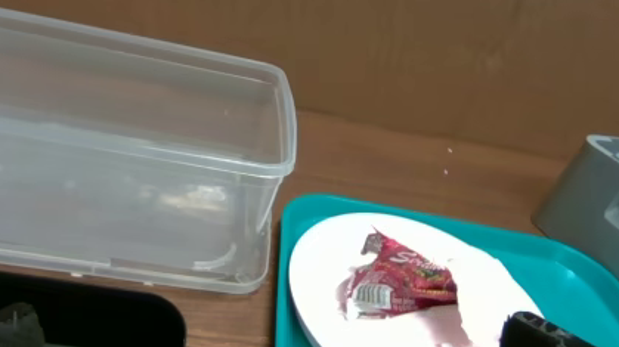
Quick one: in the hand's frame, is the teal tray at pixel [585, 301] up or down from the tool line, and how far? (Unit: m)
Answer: down by 0.211
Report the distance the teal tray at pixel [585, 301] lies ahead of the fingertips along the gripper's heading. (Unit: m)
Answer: 0.238
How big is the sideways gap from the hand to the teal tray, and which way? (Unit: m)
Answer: right by 0.263
